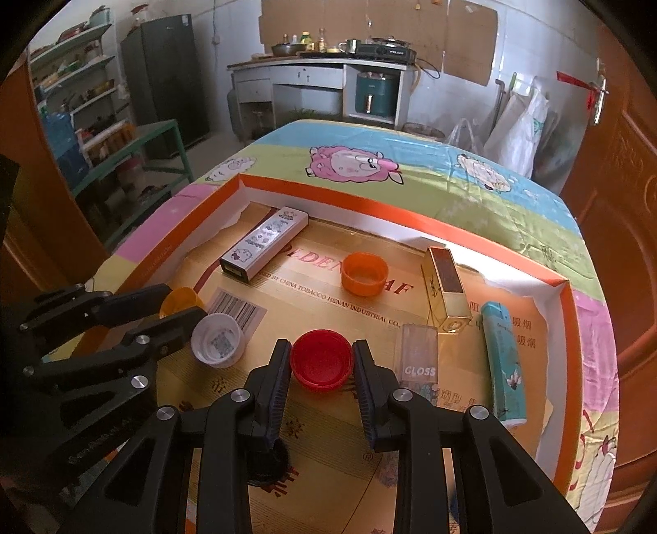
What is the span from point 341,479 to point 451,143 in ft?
3.788

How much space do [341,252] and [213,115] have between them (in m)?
2.803

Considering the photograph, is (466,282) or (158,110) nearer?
(466,282)

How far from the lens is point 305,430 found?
0.111m

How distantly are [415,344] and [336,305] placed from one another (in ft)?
0.183

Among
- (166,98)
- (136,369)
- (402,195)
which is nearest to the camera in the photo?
(136,369)

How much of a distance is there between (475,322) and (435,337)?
54mm

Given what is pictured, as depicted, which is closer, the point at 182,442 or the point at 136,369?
the point at 182,442

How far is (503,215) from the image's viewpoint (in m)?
0.230

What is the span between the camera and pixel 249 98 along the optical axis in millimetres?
1396

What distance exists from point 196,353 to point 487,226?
26.8 centimetres

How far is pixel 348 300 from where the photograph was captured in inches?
6.16

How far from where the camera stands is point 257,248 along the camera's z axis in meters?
0.166

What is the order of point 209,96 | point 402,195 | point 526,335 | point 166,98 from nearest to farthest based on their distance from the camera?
point 526,335 < point 402,195 < point 166,98 < point 209,96

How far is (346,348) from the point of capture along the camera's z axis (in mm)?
117

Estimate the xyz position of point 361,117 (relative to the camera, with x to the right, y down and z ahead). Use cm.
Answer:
(22.6, -99.8, 129.9)

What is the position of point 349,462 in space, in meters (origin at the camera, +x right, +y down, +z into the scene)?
(0.012, 0.088, 0.101)

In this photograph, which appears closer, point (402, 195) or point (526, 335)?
point (526, 335)

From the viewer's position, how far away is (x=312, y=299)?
6.16 inches

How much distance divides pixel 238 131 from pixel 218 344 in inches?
86.06

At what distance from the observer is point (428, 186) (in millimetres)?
253

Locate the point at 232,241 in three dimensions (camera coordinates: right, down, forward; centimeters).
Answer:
(-7.3, -3.2, 19.1)

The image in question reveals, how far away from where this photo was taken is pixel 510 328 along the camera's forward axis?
0.130 metres
